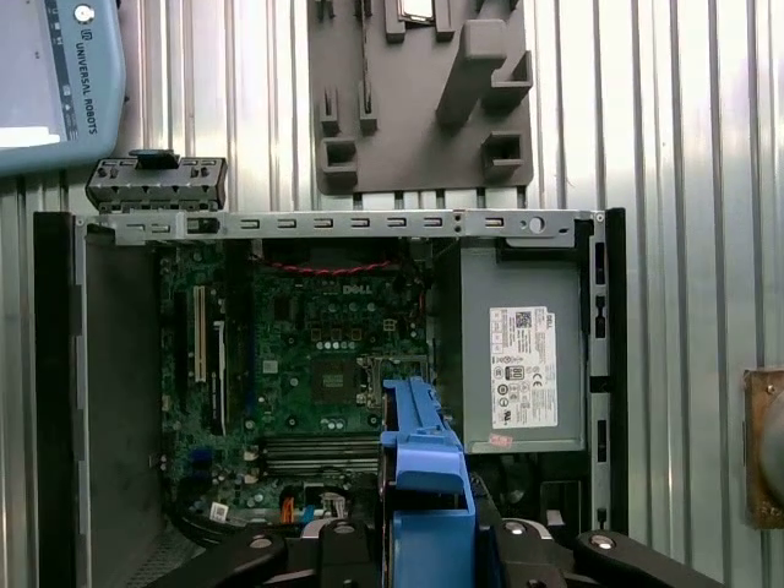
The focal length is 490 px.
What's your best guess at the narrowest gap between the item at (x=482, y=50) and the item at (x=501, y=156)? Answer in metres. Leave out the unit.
0.022
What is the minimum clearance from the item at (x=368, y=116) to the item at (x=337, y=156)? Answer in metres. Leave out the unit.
0.020
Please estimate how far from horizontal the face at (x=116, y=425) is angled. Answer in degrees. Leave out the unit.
79
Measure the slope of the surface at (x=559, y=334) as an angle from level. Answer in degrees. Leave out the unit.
3
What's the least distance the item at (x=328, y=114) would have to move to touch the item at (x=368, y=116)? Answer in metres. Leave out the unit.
0.018
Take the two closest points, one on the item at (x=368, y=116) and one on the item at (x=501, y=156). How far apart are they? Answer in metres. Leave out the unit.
0.098
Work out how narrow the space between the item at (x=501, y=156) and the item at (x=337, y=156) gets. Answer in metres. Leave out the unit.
0.116
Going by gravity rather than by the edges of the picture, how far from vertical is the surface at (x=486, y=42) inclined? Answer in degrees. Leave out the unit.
89
